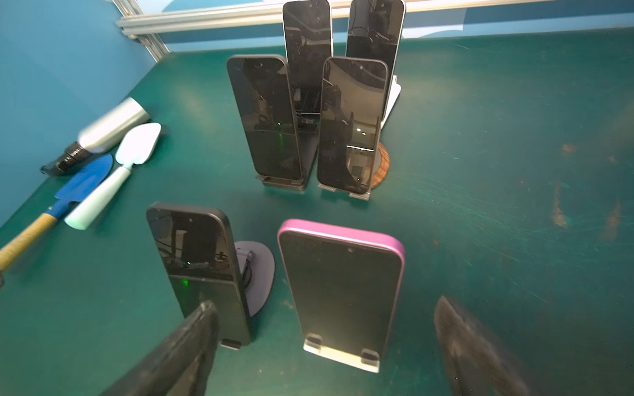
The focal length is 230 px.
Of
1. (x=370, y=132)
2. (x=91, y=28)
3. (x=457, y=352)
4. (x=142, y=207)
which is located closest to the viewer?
(x=457, y=352)

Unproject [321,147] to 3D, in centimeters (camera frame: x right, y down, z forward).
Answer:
(0.7, -6.1, 29.0)

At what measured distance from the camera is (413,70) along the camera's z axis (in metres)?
0.424

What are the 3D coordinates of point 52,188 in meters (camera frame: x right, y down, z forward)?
(-0.468, -0.017, 0.426)

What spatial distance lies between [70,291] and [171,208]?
26.3 centimetres

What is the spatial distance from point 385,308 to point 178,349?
120mm

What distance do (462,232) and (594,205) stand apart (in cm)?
14.8

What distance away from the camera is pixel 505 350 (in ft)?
0.225

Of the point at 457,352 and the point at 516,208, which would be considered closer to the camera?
the point at 457,352

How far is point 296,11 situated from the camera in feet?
1.002

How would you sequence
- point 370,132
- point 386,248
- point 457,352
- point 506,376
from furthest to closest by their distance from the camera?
point 370,132 → point 386,248 → point 457,352 → point 506,376

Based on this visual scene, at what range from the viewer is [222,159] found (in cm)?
39.3

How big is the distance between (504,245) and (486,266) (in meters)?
0.032

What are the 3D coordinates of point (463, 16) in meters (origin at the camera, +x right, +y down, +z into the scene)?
(0.291, -0.339, 0.431)

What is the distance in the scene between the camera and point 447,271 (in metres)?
0.252

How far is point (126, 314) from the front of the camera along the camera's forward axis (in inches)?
11.43

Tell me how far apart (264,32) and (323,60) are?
0.311 metres

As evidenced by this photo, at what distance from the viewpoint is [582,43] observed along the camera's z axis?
0.383m

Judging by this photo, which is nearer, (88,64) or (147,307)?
(147,307)

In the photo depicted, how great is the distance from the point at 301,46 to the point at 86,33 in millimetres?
521

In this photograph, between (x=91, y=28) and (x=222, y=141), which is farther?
(x=91, y=28)

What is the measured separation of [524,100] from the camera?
0.342 m

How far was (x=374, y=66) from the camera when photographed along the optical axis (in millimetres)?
227
